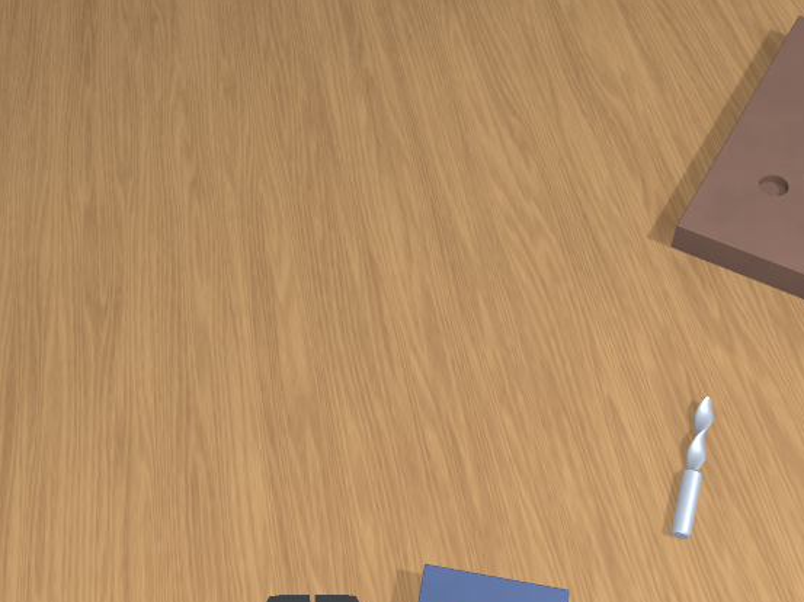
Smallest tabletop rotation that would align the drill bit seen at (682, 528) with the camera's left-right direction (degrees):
71
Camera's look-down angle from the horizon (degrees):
56
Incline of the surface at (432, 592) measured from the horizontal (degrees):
0
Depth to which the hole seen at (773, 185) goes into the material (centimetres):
0.6
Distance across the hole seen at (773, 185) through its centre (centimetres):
1.5
